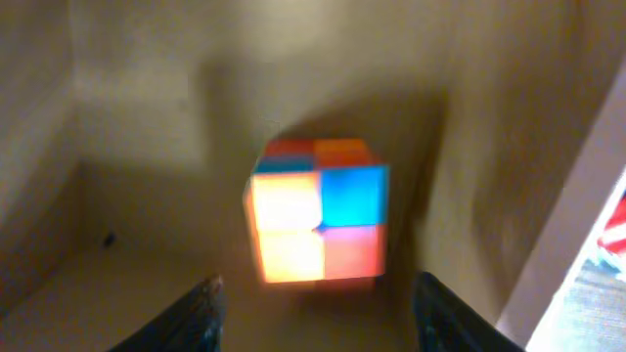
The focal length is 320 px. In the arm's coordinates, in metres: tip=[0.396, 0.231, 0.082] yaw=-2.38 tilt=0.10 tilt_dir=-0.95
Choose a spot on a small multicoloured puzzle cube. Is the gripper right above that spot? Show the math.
Small multicoloured puzzle cube: pixel (316, 191)
Spot straight below the gripper: (309, 235)
Gap right in the picture ≈ 0.002 m
Gap up in the picture ≈ 0.020 m
Picture right, in the arm's axes = (cos(yaw), sin(yaw)) = (cos(-2.38), sin(-2.38)) = (-0.724, -0.690)
Picture up, in the arm's axes = (-sin(yaw), cos(yaw)) = (0.690, -0.724)
Move = gap right * picture right + gap up * picture up = 0.002 * (-0.724, -0.690) + 0.020 * (0.690, -0.724) = (0.012, -0.016) m
New position = tip + move = (0.396, 0.231) + (0.012, -0.016) = (0.408, 0.215) m
Distance to move = sqrt(0.012^2 + (-0.016)^2) = 0.02000 m
Lined up (within 0.02 m)? 0.02000 >= 0.02, so no
